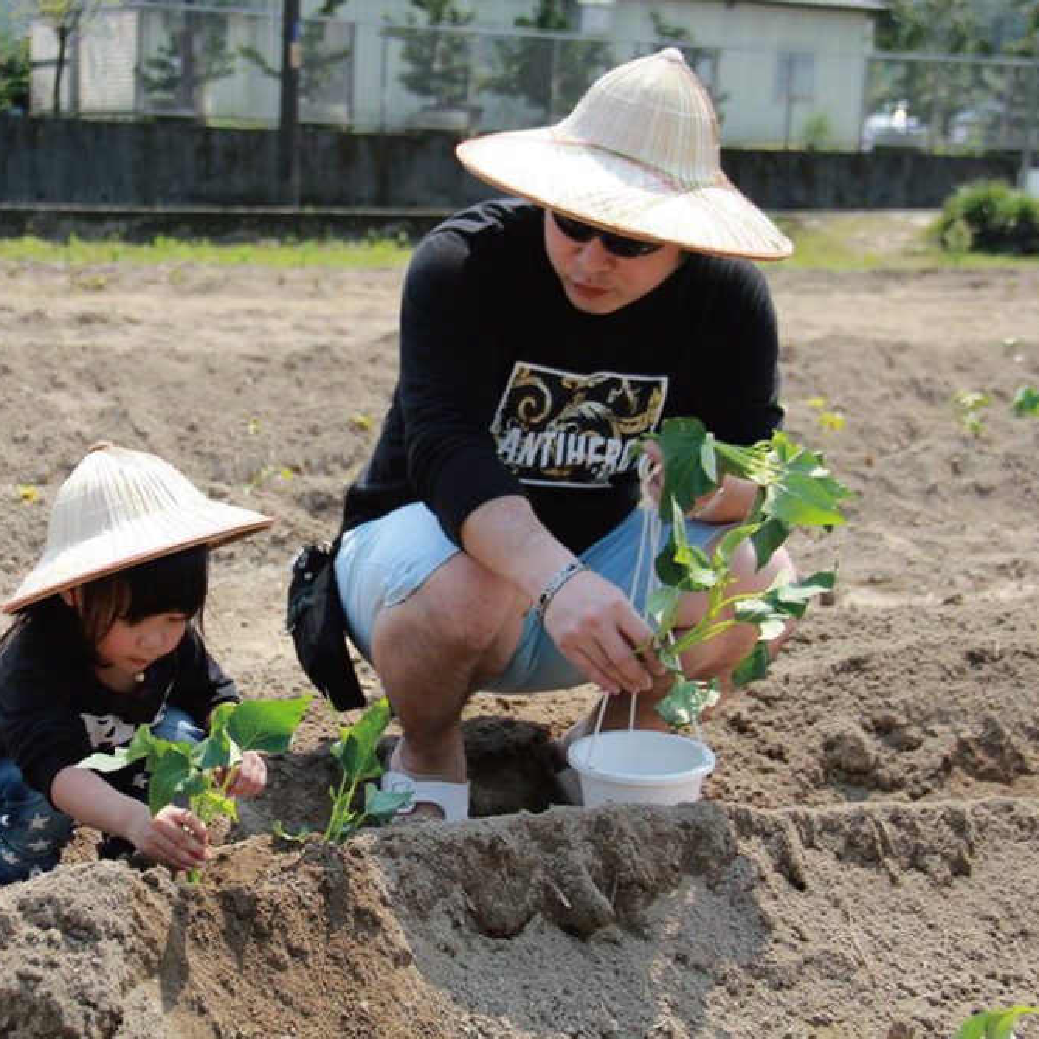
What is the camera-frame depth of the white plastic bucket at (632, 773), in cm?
307.2
